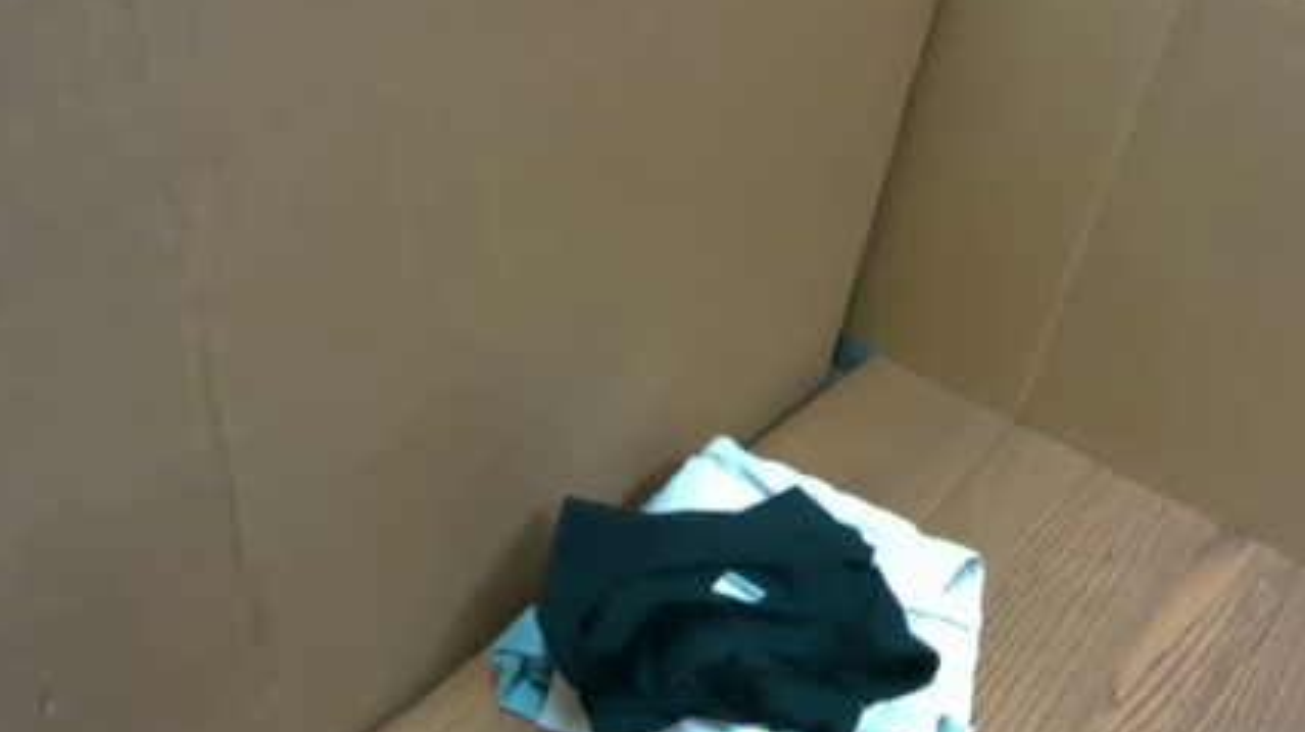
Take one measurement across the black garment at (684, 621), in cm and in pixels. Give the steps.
True span ≈ 22.4 cm
Edge pixels: (540, 621), (905, 621)
Apparent span = 905 - 540 = 365 px
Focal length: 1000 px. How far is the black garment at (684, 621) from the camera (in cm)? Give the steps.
Distance = focal length * true span / apparent span = 1000 * 22.4 / 365 = 61.4 cm
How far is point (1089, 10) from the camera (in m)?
0.790
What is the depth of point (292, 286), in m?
0.424
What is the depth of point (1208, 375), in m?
0.858
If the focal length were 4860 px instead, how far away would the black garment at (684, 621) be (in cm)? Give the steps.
Distance = focal length * true span / apparent span = 4860 * 22.4 / 365 = 298.3 cm
